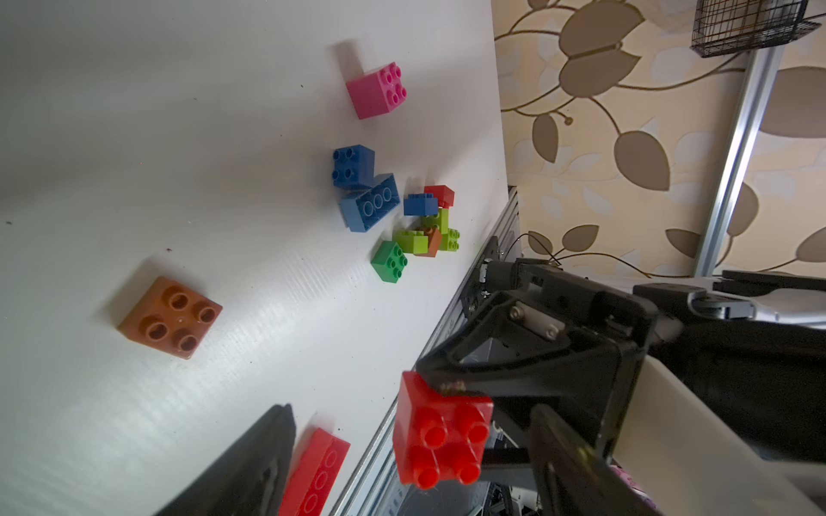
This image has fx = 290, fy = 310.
Taking max over x of the image's centre point and the orange brick at (170,317), which would be picked, the object or the centre?
the centre
If the orange brick at (170,317) were pushed farther away from the gripper in the camera view, which side of the gripper would it end up on, left or right?
left
